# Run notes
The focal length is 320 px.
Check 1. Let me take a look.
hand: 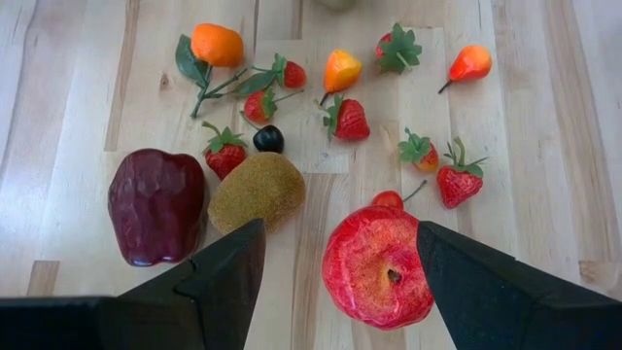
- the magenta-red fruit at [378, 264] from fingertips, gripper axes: right 2.8 cm, down 5.6 cm, forward 6.0 cm
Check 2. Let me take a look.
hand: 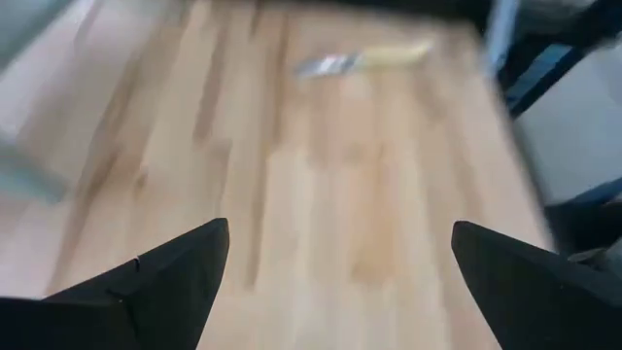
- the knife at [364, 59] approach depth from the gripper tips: 39.3 cm
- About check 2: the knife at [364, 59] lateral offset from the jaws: right 6.3 cm
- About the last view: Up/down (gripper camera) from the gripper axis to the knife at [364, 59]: up
